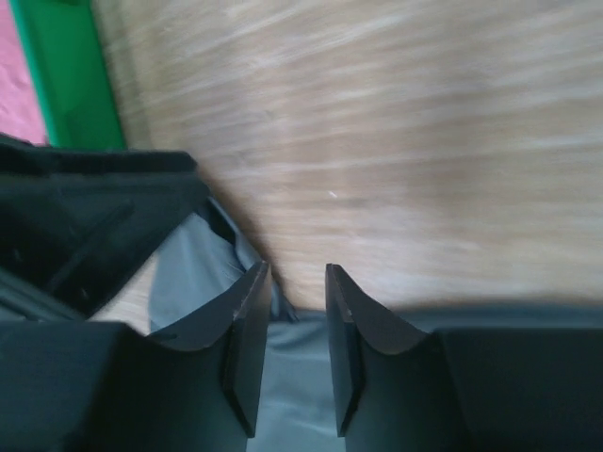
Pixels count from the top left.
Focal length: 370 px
**camera to the point at x=151, y=263 distance pls
Use inches. Just the number.**
13.4

**From the viewpoint of this shot, is the point at x=249, y=219 under 20 inches away? True or false?**
true

**The point at x=344, y=54 vs the point at x=546, y=71, which is nearer the lens?**
point at x=546, y=71

**Distance from the point at x=546, y=71 to the point at x=353, y=74 (inches)? Just the number.**
3.2

**The point at x=36, y=142 and the point at x=283, y=180: which is further from the camera?**
point at x=36, y=142

**Along the viewing direction, how far away is the point at x=353, y=74 (inches)? Just the number.**
7.2

**Now find how far the point at x=249, y=219 is from the point at x=36, y=142. Use inches. Just the number.**
9.5

